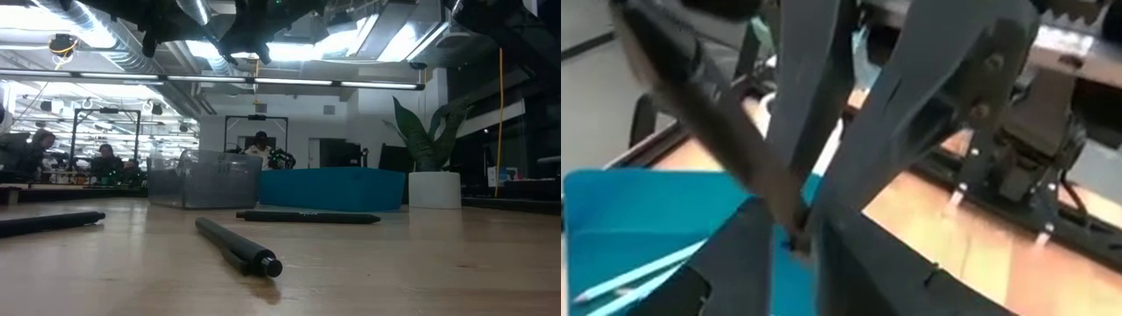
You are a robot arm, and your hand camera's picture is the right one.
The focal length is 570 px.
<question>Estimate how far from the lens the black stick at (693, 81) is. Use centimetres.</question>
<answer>7.3 cm.</answer>
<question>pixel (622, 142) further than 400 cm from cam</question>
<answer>No.</answer>
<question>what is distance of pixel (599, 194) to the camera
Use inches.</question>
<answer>18.6 in.</answer>
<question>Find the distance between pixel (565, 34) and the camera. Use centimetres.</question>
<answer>244.5 cm.</answer>
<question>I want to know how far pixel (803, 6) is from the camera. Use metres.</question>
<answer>0.160 m.</answer>
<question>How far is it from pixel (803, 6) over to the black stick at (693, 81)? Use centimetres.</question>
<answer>9.3 cm.</answer>
